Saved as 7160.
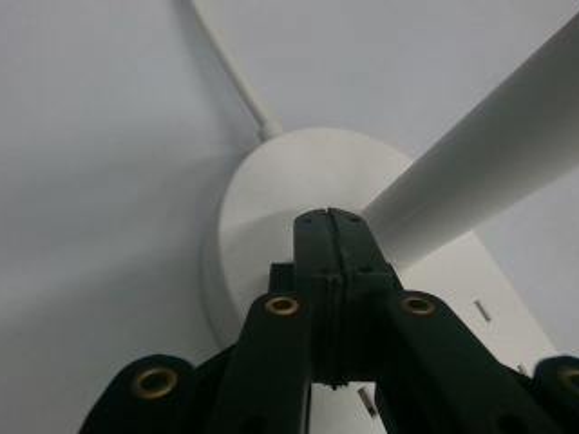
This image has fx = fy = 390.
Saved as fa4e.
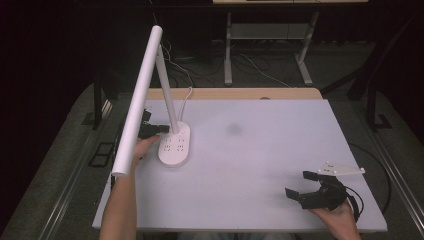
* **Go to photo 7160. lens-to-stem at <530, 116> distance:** 6.8 centimeters
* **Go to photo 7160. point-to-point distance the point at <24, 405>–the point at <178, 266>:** 5.6 centimeters
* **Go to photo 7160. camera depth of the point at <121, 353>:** 11.7 centimeters
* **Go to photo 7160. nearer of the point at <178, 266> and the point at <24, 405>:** the point at <24, 405>
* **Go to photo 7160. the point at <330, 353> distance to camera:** 7.7 centimeters
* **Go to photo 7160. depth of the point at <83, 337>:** 11.6 centimeters
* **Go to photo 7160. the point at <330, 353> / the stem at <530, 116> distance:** 5.7 centimeters
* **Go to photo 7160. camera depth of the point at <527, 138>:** 7.0 centimeters
